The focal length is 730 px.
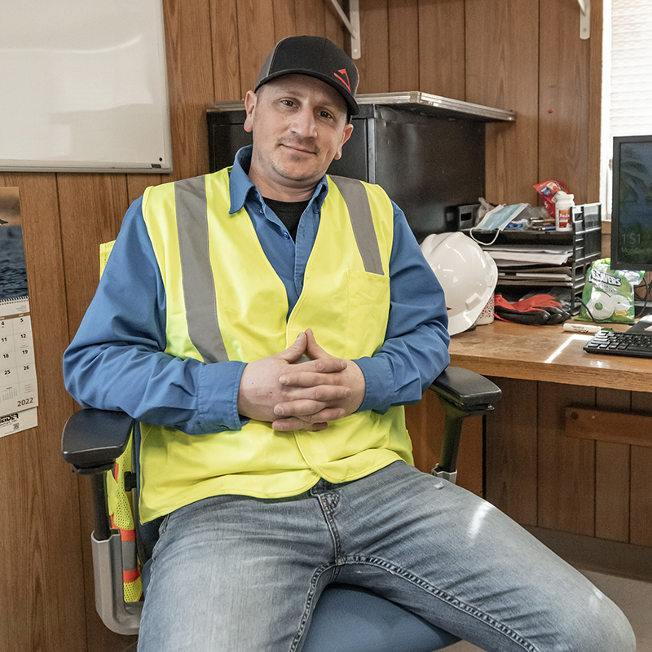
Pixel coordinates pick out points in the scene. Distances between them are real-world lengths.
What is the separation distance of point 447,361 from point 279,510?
45 cm

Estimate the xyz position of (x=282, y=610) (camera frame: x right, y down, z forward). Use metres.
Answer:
(-0.06, 0.39, 1.00)

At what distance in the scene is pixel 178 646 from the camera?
0.92m

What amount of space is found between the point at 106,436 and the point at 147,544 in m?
0.27

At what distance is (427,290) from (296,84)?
1.56ft

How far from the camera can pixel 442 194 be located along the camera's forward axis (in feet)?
6.92

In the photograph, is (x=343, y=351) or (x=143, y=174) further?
(x=143, y=174)

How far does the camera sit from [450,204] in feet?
7.08

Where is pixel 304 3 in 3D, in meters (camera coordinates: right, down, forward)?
(-0.07, -1.01, 2.29)

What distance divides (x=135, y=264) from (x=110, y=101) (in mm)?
520

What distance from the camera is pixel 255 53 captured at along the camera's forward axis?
208 centimetres

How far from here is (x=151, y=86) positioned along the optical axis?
1.71m

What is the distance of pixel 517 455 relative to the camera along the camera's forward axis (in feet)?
7.75

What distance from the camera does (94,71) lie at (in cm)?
156

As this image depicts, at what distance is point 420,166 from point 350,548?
3.79ft

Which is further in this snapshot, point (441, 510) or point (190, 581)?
point (441, 510)

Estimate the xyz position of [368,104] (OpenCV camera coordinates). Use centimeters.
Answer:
(10, -53, 174)

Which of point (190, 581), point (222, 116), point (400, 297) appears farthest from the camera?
point (222, 116)

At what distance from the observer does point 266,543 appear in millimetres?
1103

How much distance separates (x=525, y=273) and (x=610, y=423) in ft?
1.74

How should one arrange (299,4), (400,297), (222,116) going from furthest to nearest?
(299,4) → (222,116) → (400,297)

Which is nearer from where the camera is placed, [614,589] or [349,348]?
[349,348]

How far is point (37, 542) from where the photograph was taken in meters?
1.55
